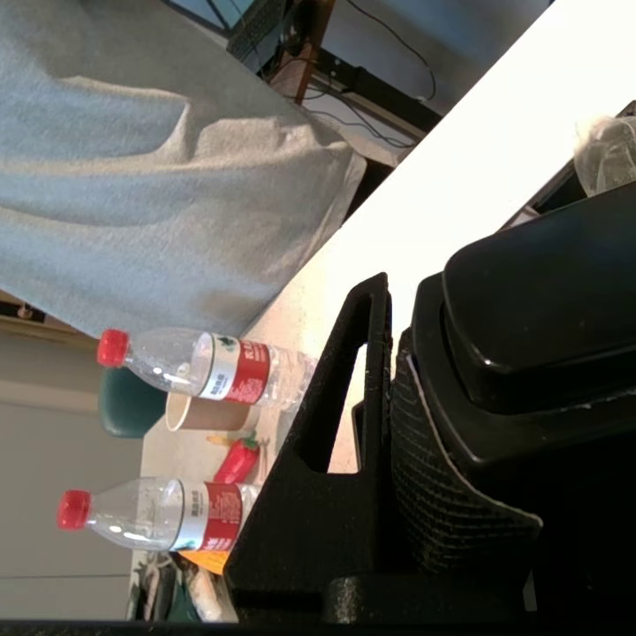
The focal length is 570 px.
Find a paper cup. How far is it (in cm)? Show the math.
Pixel: (193, 413)
Endpoints: (165, 411), (257, 415)
Span in the image = sqrt((257 - 165)**2 + (415 - 411)**2) = 92 px
Physical span ~ 11.1 cm
Depth = focal length * physical span / span in the image = 570 * 11.1 / 92 = 68.8 cm
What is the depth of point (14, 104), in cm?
55.2
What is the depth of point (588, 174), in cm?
26.4
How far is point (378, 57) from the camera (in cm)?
156.8
